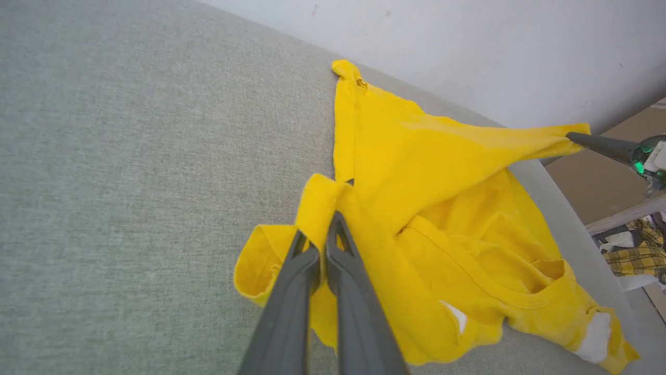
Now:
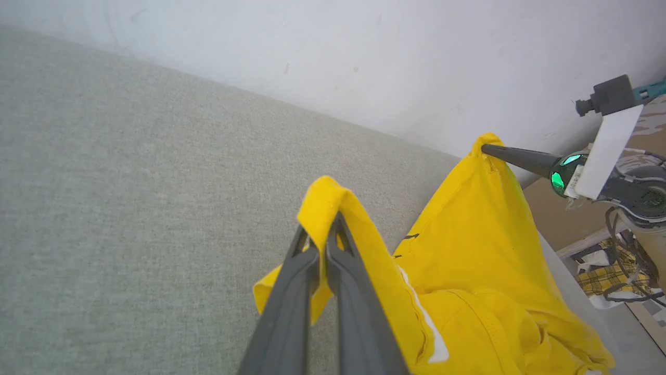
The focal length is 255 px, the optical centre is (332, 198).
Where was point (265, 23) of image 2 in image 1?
out of view
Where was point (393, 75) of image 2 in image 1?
[427, 22]
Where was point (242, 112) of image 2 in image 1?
[271, 46]
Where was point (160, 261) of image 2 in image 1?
[196, 170]
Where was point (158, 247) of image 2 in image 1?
[194, 157]
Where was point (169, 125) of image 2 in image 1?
[200, 50]
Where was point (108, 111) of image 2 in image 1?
[141, 31]
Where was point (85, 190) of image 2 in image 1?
[123, 99]
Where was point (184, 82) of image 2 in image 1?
[213, 12]
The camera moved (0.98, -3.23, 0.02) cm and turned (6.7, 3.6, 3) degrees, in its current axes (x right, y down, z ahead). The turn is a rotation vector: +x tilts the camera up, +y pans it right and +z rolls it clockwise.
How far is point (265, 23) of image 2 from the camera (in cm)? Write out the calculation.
In image 1: out of view, so can't triangulate
Depth ≈ 40.3 cm
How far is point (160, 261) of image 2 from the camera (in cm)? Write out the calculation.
In image 1: (196, 170)
Lens distortion: small
With the camera's turn undone = (196, 170) rotated by (-6.7, -3.6, -3) degrees = (175, 207)
Disparity in y = 207 − 261 = -54 px
Pixels from centre = 207 − 198 = 9 px
Depth = (focal length × move down − pixels from centre × move ahead) ÷ disparity = (255 × (-3.23) − 9 × 0.02) ÷ (-54) = (-823.65 − 0.18) ÷ (-54) = -823.83 ÷ (-54) = 15.3 cm
